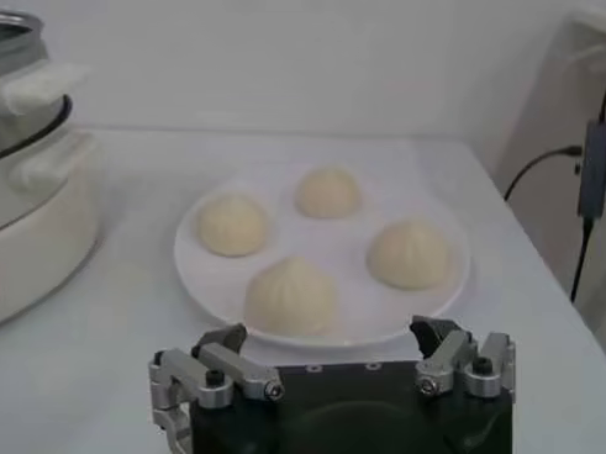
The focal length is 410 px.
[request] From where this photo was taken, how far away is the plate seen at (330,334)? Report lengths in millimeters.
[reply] 364 millimeters
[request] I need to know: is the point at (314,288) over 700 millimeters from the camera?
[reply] nope
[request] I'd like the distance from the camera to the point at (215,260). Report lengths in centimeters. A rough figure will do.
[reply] 44 centimeters
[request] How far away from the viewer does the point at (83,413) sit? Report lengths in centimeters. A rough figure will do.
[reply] 29 centimeters
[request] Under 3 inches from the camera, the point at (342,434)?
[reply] nope
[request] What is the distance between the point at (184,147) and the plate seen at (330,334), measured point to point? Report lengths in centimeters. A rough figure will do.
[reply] 47 centimeters
